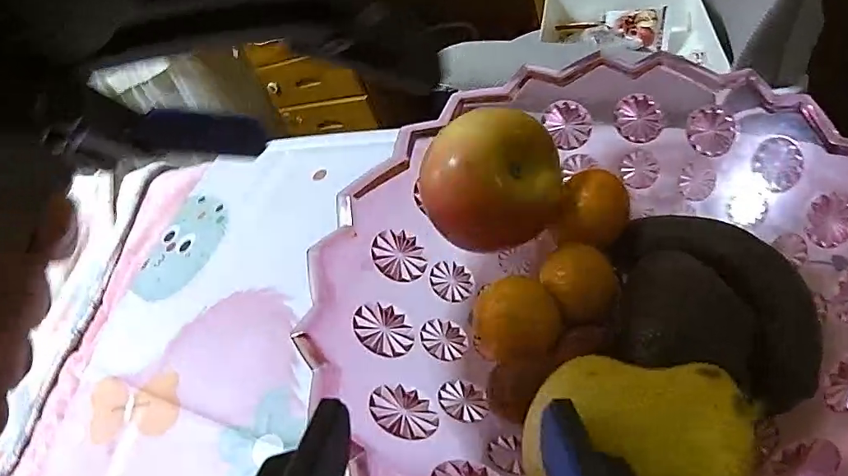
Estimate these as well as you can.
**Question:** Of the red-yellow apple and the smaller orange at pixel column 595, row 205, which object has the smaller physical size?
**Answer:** The smaller orange

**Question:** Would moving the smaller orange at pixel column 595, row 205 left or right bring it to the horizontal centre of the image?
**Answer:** Left

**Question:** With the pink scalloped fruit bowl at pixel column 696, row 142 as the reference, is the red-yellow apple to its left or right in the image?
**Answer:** Left

